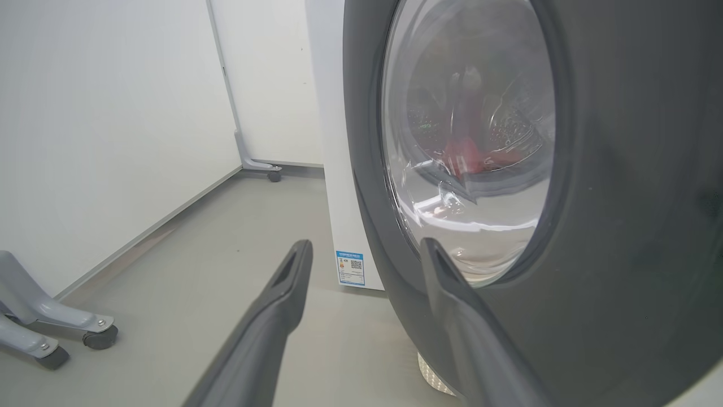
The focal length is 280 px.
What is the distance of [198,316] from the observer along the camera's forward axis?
50.3 cm

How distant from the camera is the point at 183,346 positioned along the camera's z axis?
0.456 metres

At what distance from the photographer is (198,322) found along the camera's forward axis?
493mm

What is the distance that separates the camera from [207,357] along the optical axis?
45.3 centimetres

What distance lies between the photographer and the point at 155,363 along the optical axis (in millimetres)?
425

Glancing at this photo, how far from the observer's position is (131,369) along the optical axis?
0.412m
